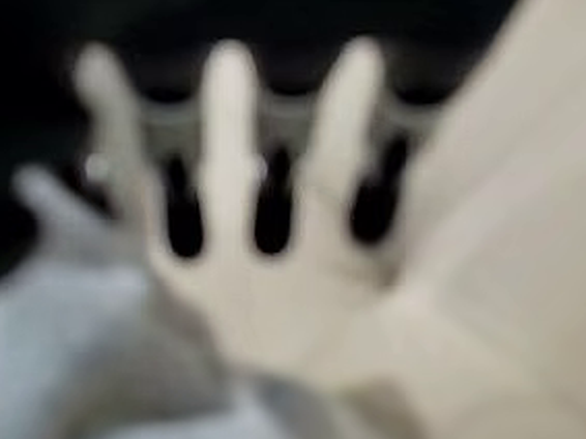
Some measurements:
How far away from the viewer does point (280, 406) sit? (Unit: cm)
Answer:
11.5
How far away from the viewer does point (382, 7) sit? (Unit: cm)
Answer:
8.3
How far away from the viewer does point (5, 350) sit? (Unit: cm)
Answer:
10.4
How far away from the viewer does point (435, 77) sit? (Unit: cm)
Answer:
10.1
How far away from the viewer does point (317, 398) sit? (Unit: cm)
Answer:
12.3
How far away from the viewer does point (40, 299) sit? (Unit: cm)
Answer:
11.3
